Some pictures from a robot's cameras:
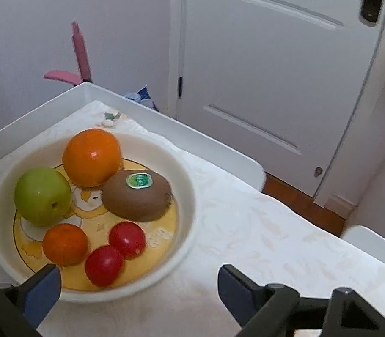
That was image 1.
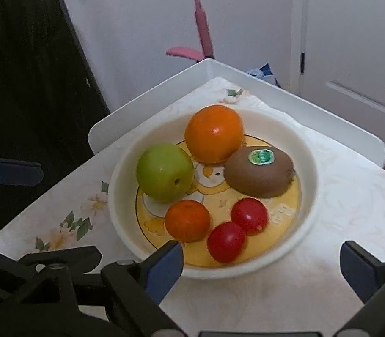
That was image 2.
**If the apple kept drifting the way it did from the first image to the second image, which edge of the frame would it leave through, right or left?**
right

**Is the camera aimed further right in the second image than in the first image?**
no

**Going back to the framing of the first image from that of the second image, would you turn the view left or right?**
right

